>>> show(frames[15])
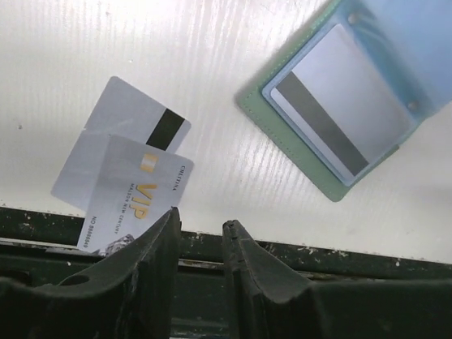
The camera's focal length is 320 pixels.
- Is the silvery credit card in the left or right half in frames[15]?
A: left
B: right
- A: left
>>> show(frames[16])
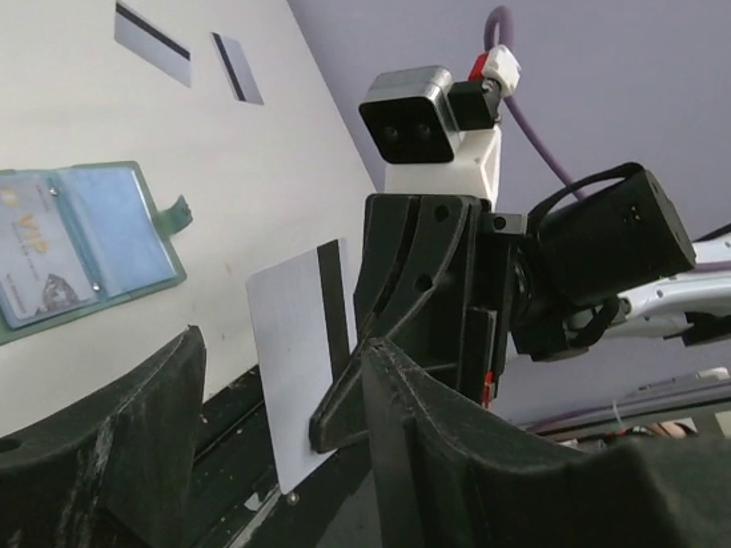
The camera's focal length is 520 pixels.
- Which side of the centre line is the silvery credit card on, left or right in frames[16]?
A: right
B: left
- B: left
